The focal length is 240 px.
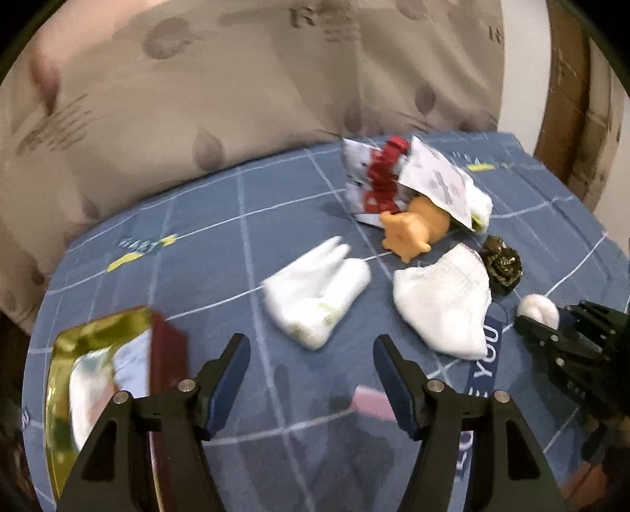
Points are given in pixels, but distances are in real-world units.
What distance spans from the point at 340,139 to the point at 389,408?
0.448 meters

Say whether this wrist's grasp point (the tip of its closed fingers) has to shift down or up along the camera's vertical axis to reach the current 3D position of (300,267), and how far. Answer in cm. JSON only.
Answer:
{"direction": "up", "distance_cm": 3.8}

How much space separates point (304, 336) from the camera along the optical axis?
6.53 inches

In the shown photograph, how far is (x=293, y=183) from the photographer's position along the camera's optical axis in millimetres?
337

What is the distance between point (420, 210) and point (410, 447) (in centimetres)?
19.9

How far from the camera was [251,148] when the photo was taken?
37.4cm

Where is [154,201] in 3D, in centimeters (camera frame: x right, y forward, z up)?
(-28.8, 36.5, 13.1)

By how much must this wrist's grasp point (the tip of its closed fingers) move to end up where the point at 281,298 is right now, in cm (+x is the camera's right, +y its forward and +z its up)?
(-2.1, 3.9, 1.6)

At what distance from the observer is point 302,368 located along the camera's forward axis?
0.559 feet

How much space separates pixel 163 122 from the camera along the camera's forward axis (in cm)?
28.0

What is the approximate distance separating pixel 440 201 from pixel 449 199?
0.012m

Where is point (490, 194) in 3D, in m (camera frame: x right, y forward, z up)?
(0.280, 0.287, 0.121)

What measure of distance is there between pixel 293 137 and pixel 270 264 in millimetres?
275

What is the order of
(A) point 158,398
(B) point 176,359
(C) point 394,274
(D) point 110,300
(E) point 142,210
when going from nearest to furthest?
(A) point 158,398 → (B) point 176,359 → (C) point 394,274 → (D) point 110,300 → (E) point 142,210

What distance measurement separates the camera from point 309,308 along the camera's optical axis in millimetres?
171

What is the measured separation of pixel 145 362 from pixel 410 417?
0.176 meters

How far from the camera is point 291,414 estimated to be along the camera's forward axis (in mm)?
148

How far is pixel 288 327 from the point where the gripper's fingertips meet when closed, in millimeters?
43

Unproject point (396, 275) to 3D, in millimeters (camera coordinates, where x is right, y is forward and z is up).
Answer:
(73, 197, -3)

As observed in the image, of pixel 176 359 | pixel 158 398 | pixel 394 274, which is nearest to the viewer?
pixel 158 398

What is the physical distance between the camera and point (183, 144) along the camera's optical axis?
32.2 cm

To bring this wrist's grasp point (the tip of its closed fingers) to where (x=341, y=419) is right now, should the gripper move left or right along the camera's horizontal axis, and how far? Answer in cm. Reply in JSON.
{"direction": "right", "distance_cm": 2.1}

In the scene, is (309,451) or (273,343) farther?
(273,343)

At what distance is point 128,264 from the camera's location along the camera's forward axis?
276 millimetres

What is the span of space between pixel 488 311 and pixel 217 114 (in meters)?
0.451

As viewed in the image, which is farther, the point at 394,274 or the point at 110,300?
the point at 110,300

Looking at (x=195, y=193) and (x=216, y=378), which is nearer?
(x=216, y=378)
